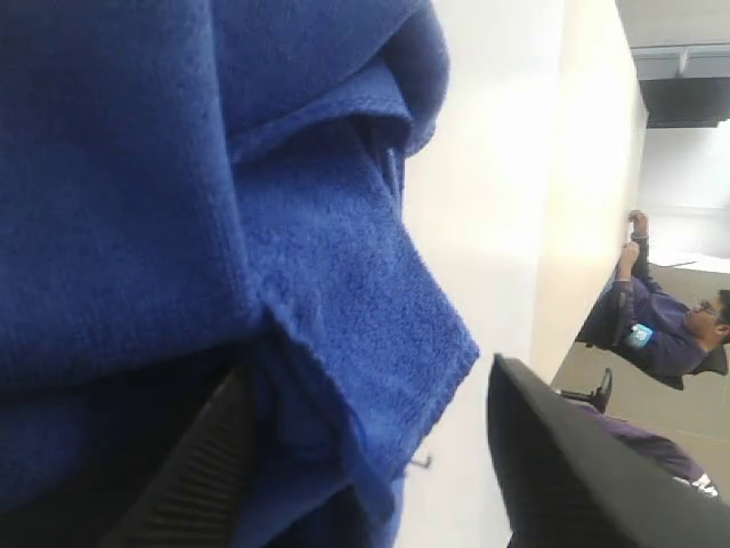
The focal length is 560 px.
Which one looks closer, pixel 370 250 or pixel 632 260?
pixel 370 250

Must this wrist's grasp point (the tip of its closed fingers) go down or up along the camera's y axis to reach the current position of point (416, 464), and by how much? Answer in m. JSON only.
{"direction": "down", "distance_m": 0.096}

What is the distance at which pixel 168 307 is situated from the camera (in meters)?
0.10

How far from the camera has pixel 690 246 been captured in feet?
12.47

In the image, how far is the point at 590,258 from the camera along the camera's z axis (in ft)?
4.07

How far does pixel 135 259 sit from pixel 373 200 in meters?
0.08

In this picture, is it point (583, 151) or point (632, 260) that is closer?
point (583, 151)

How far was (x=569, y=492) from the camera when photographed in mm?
78

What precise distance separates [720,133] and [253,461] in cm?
433.9

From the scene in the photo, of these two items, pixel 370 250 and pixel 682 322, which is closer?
pixel 370 250

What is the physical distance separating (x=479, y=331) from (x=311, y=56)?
34.8 centimetres

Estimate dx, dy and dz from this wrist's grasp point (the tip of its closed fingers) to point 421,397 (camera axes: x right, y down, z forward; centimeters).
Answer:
(1.3, 0.7, 2.5)

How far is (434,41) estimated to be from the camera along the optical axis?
0.16m

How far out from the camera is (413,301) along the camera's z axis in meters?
0.16

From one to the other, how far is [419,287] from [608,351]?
8.997 ft

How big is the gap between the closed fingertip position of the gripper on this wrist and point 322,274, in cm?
3.2

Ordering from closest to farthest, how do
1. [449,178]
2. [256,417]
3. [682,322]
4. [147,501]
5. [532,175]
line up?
[147,501] → [256,417] → [449,178] → [532,175] → [682,322]

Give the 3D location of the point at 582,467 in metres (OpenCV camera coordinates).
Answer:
(0.029, 0.029, 0.076)

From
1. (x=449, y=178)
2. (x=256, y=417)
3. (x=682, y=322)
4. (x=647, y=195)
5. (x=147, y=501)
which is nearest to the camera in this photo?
(x=147, y=501)

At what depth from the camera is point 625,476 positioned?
0.07 metres

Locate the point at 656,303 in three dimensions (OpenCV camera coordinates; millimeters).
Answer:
(1409, 260, 2722)

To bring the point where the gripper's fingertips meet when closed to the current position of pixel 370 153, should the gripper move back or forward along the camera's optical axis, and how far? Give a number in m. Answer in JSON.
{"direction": "forward", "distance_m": 0.042}

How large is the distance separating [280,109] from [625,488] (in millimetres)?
95

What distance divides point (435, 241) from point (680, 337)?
2659 millimetres

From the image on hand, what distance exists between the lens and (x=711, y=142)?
370.6 cm

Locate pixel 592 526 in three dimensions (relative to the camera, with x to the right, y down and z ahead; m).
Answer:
(0.028, 0.034, 0.070)

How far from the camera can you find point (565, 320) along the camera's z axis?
0.93 meters
